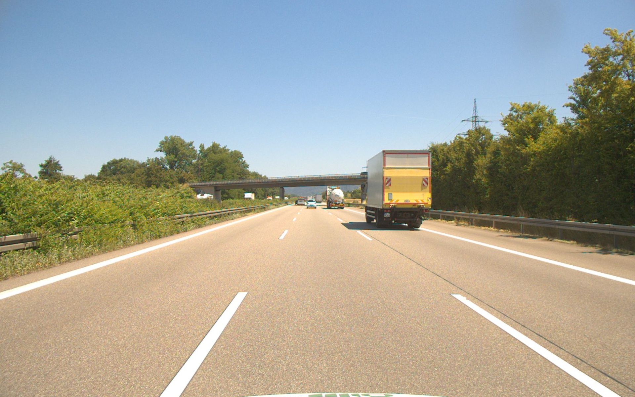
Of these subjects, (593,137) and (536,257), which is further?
(593,137)

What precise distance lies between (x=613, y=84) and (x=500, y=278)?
15.9 metres

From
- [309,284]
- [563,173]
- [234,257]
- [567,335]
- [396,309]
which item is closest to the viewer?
[567,335]

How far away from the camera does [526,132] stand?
30.2 m

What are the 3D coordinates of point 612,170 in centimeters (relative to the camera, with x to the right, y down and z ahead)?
(1246, -103, 2297)

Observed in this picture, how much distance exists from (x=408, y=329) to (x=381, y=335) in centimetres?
46

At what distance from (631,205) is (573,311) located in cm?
1752

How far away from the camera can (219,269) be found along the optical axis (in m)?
11.5

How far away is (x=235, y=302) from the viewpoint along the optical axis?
25.8ft

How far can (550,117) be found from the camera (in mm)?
32873

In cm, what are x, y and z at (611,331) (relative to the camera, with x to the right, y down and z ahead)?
(342, 155, 634)

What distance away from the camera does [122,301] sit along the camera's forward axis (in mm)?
7865

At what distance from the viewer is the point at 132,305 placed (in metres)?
7.62

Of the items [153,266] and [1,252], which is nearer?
[1,252]

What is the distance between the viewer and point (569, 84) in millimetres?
26246

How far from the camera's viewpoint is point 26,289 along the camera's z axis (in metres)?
8.70

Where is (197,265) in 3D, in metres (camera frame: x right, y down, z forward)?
(-2.85, 1.52, 12.16)

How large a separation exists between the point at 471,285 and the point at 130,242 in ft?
37.1

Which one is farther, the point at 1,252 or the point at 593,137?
the point at 593,137

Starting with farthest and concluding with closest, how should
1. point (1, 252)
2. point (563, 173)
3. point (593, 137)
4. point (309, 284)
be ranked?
point (563, 173)
point (593, 137)
point (1, 252)
point (309, 284)

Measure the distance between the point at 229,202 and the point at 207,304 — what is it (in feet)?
139

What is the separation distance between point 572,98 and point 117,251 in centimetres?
2237

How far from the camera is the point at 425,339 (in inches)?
230
